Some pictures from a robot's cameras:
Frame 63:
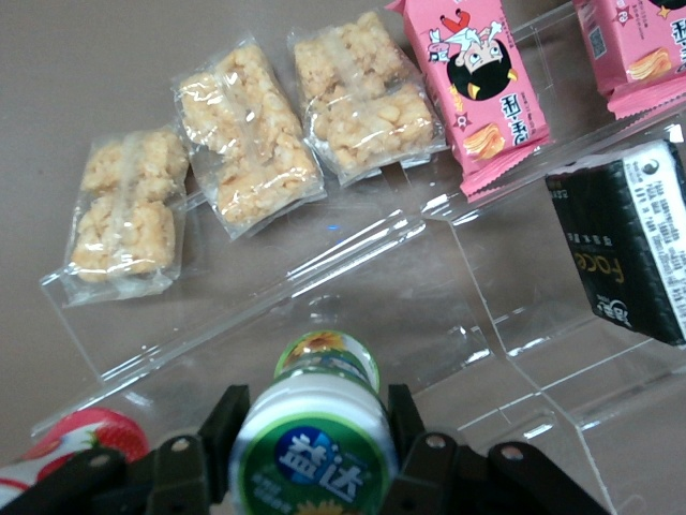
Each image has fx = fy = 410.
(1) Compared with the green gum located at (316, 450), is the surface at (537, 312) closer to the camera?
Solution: No
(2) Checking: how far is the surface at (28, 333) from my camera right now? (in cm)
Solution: 30 cm
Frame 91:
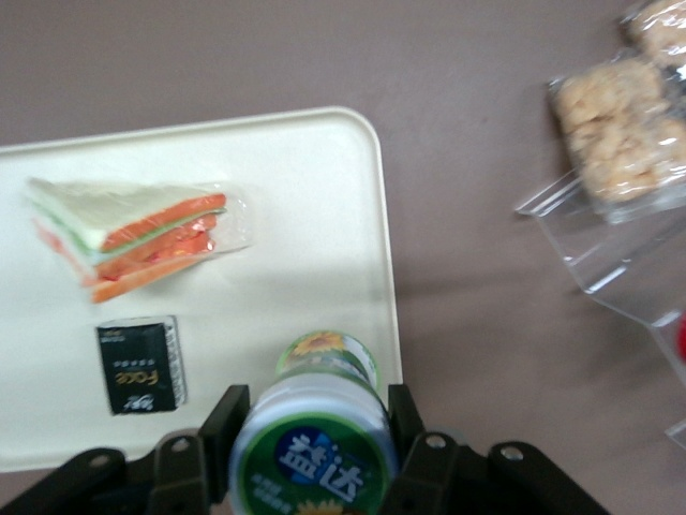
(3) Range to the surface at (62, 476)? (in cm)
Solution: 9 cm
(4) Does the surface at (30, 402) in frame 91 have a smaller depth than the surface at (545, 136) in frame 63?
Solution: No
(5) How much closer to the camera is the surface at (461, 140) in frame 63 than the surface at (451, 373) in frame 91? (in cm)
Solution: 13 cm
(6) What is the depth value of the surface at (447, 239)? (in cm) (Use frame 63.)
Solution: 29 cm
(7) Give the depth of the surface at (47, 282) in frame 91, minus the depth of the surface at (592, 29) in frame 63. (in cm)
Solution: 12 cm
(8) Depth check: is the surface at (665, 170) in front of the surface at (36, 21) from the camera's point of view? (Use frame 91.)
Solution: Yes
